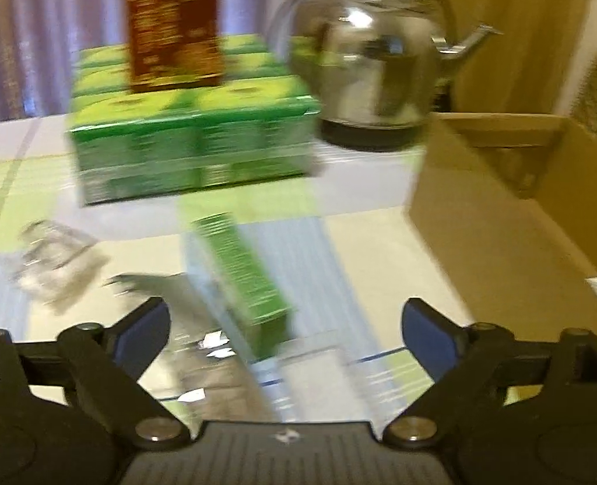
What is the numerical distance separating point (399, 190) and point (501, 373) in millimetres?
446

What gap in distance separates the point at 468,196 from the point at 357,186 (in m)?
0.171

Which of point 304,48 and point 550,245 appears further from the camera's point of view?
point 304,48

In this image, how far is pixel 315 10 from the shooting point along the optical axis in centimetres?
49.8

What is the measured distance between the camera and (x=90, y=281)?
362mm

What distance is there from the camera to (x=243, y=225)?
0.440 metres

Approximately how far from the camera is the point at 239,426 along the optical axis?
0.064 m

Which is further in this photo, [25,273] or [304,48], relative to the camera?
[304,48]

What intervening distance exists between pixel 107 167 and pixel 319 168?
252 mm

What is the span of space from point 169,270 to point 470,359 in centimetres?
33.5

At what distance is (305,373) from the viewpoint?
12.85 inches

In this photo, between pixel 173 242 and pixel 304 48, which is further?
pixel 304 48

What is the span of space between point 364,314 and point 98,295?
234 mm

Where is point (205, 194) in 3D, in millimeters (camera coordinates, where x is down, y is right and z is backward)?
(-52, -102, -468)

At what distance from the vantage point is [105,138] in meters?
0.382

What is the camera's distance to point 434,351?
0.376 ft

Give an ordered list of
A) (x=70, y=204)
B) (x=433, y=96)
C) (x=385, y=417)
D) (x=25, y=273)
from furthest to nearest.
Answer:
1. (x=433, y=96)
2. (x=70, y=204)
3. (x=25, y=273)
4. (x=385, y=417)

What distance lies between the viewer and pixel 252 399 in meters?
0.262

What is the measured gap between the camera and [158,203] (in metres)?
0.447

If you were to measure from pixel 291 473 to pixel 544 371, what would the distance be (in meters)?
0.063

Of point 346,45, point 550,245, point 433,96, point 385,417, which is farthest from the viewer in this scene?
point 433,96

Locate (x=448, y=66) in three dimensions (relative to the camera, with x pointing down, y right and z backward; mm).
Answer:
(-242, 211, -546)

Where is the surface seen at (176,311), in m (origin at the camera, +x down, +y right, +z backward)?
(0.047, -0.082, -0.283)
